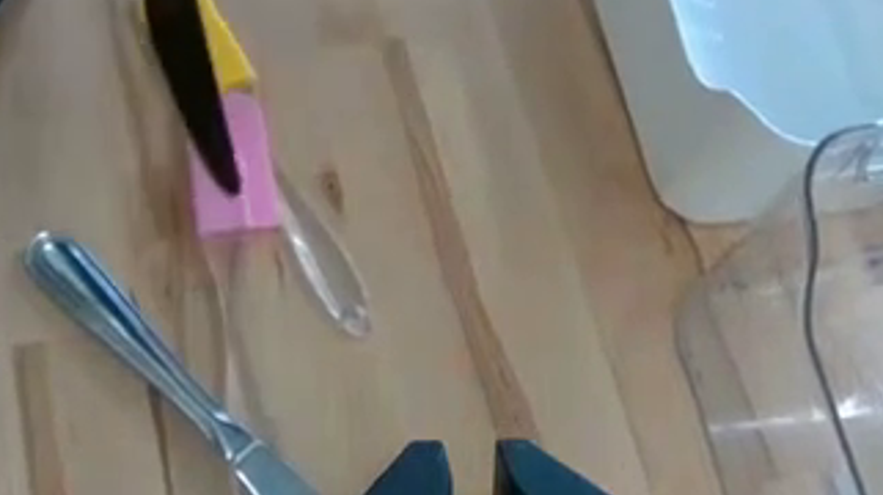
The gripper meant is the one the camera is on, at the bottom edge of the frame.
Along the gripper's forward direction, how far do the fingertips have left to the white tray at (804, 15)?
356 millimetres
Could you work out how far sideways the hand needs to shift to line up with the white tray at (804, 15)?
right: 183 millimetres
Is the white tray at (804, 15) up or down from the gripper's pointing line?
up
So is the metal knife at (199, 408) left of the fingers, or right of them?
left
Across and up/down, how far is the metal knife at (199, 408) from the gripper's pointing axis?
left: 80 millimetres, down: 79 millimetres
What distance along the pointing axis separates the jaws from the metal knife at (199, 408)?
189 millimetres
